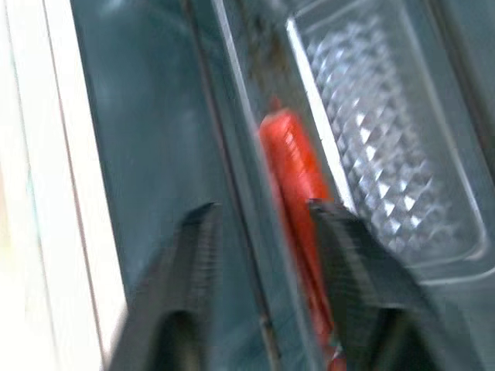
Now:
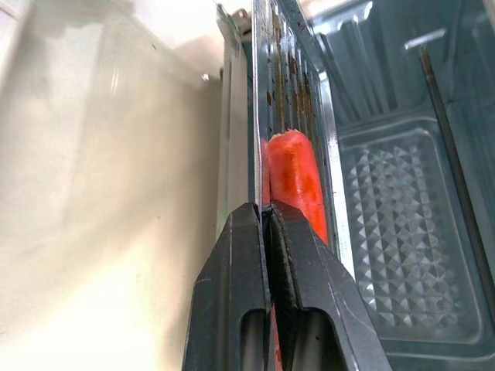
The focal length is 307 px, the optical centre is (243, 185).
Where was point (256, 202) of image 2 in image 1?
on the gripper
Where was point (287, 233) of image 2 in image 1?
on the gripper
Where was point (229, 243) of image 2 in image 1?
on the gripper
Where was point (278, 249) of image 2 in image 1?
on the gripper
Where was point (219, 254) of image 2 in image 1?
on the gripper
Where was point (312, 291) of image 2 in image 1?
on the gripper
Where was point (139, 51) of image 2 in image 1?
out of view
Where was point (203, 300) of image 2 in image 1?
on the gripper
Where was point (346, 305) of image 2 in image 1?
on the gripper
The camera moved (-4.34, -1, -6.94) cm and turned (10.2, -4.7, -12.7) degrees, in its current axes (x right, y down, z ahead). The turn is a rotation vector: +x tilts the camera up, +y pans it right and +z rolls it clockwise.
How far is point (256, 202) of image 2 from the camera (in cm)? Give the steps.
Match in image 1: it moves with the camera, so can't triangulate
Depth by eye ≈ 9.8 cm
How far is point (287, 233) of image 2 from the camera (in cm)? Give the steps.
Match in image 1: it moves with the camera, so can't triangulate
Depth by eye ≈ 7.2 cm
